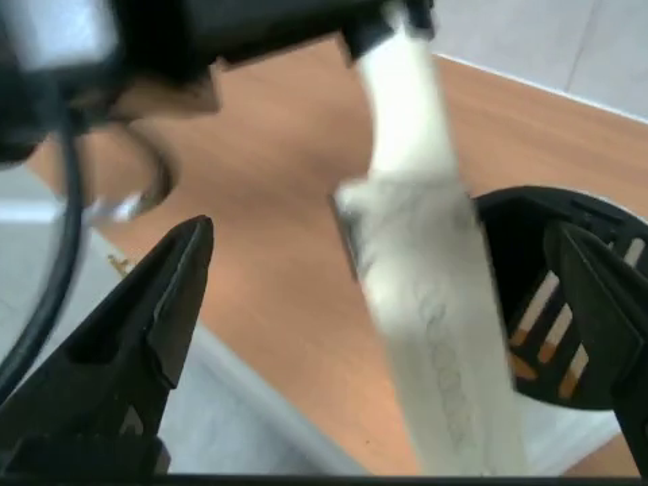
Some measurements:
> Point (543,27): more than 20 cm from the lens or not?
yep
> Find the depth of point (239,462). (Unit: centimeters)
110.0
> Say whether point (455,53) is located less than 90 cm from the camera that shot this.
yep
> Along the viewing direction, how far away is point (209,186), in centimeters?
58.8
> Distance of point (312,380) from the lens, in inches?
15.4
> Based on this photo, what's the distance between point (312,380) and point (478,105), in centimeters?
46.8
